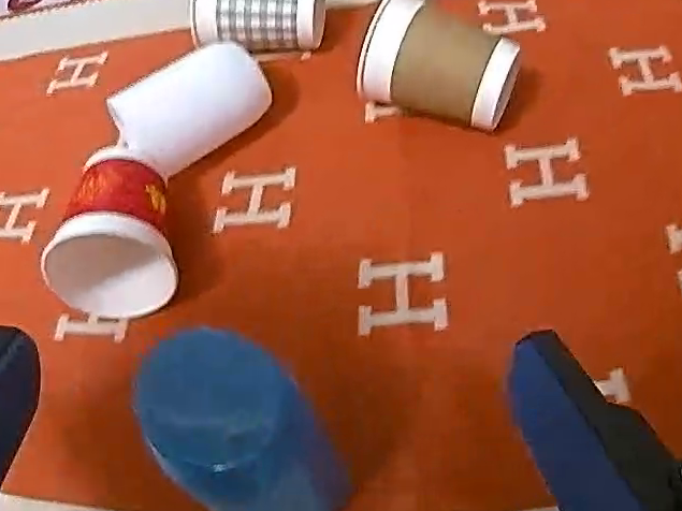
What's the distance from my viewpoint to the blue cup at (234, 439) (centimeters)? 20.8 cm
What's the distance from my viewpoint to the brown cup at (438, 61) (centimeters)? 38.2 cm
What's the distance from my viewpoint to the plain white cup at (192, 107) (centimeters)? 41.4 cm
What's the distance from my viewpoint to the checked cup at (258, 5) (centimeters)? 46.6 cm
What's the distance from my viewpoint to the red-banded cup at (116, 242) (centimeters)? 35.0 cm
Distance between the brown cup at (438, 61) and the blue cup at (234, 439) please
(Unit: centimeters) 25.8 cm
